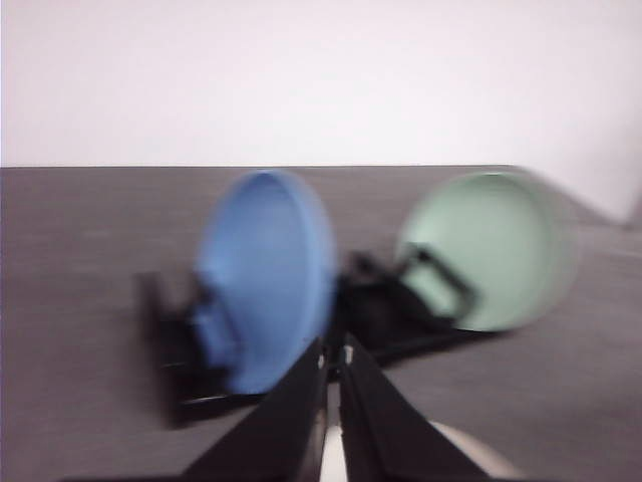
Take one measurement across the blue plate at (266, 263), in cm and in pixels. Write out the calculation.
Real size ≈ 18.7 cm
Edges: (259, 392), (271, 170)
Size in the image = √((271 - 259)² + (392 - 170)²) = 222 px
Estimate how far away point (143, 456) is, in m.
0.362
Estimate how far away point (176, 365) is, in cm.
34.9
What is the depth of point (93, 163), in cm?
72.4
